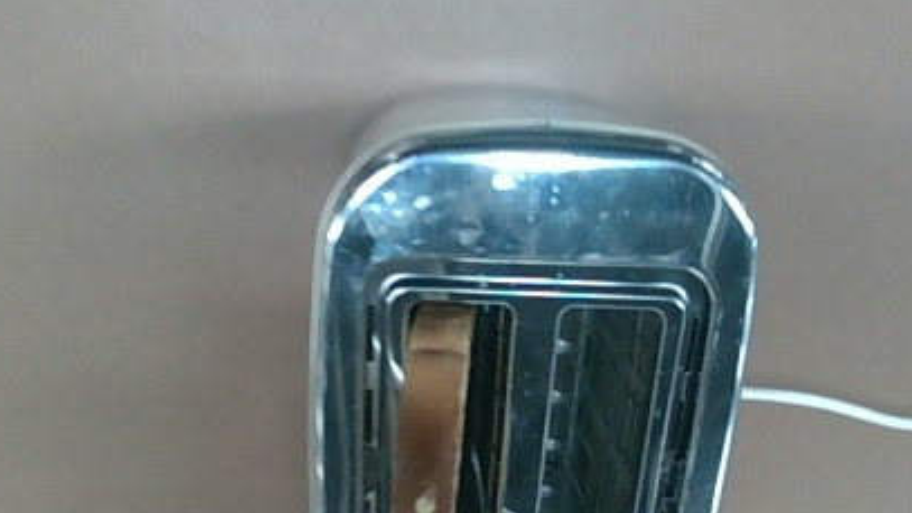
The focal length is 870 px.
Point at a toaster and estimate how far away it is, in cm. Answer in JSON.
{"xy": [534, 260], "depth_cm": 28.9}
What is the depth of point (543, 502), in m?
0.354
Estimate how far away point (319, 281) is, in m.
0.299
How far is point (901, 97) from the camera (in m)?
0.446
